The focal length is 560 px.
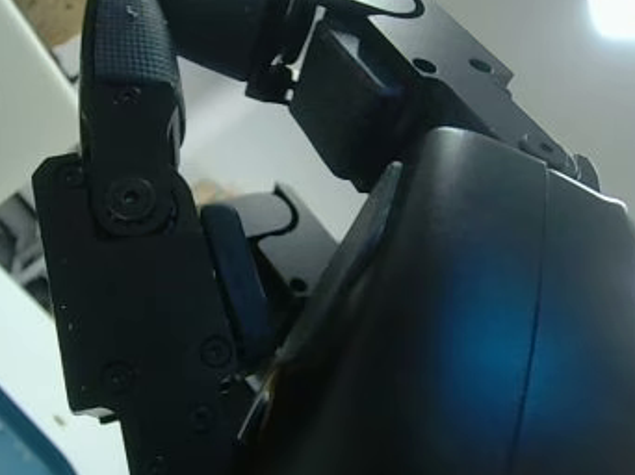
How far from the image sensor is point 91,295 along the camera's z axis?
2.82 inches

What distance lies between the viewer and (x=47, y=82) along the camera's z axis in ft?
0.893

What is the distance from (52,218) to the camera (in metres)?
0.073

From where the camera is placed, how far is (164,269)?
2.94 inches

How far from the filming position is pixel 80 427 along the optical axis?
45.5cm

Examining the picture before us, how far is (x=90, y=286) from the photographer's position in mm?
72

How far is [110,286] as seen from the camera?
7.2 cm
